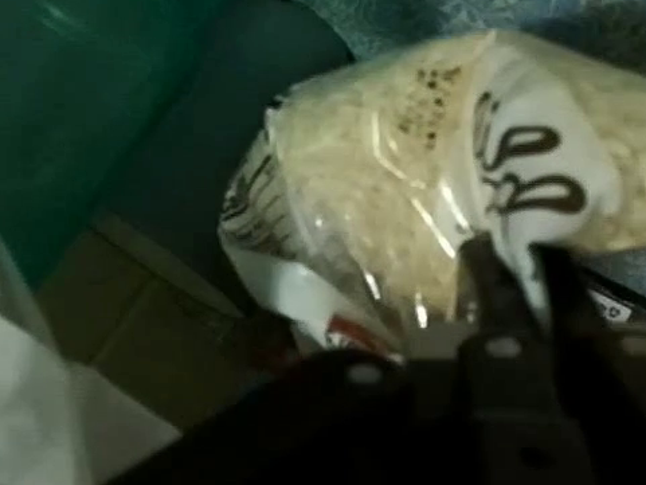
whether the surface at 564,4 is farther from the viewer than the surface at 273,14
no
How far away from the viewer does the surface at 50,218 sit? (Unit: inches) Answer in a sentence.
The depth is 7.6 in.
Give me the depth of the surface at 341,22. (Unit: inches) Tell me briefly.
Estimated at 13.4 in.
